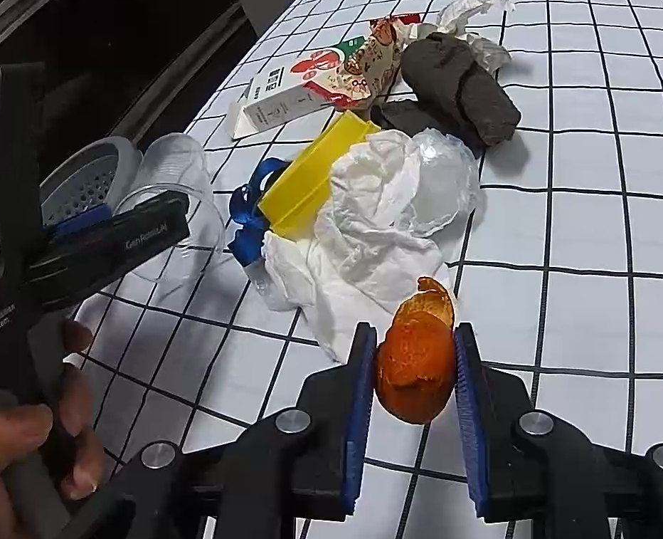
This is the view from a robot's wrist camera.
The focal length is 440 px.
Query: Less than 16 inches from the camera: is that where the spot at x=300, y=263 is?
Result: Yes
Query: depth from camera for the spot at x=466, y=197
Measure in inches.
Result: Roughly 7.7 inches
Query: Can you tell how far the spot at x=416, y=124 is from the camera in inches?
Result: Roughly 9.5 inches
